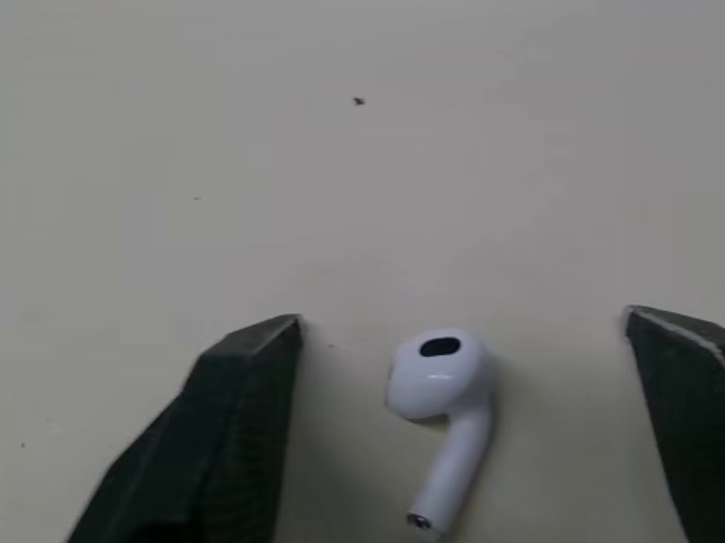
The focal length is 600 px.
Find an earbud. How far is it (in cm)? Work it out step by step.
Location: (441, 376)
Endpoints: (441, 331), (441, 542)
Size in the image = 542 - 331 = 211 px
Real size: about 3.1 cm
Distance = focal length * real size / size in the image = 600 * 3.1 / 211 = 8.8 cm
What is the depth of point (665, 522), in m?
0.09
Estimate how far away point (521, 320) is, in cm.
10.2
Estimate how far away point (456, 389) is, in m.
0.09
